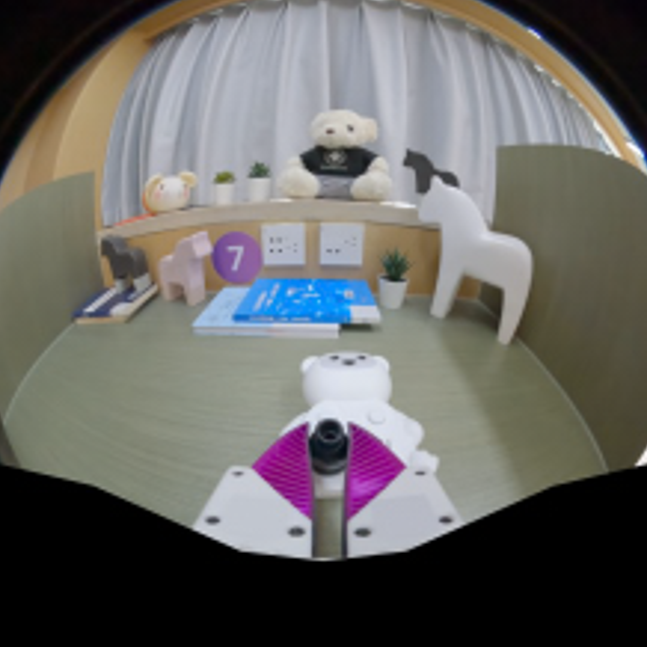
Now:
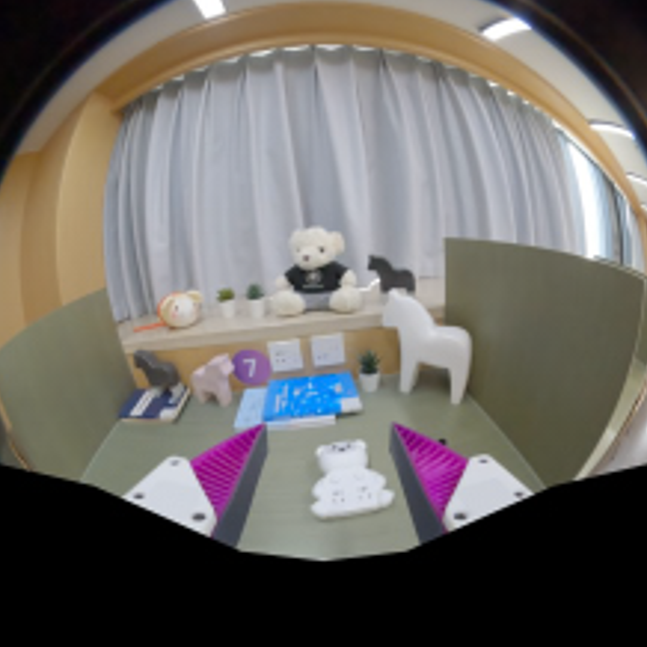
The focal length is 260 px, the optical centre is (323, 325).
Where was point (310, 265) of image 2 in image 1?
[333, 142]
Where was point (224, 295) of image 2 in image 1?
[222, 177]
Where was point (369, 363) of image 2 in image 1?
[395, 266]
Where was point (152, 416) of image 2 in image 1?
[104, 314]
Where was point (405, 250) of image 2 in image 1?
hidden
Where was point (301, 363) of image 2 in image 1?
[302, 258]
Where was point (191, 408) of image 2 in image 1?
[153, 307]
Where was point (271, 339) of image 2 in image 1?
[268, 221]
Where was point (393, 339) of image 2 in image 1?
[429, 247]
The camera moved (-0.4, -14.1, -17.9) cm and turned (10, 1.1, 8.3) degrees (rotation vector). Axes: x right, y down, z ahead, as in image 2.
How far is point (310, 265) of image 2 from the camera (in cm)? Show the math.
Same point in image 1: (333, 142)
Lens distortion: too large to triangulate
Estimated depth ≈ 68.5 cm
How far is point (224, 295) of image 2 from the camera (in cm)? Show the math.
Same point in image 1: (222, 177)
Lens distortion: too large to triangulate
Estimated depth ≈ 77.9 cm
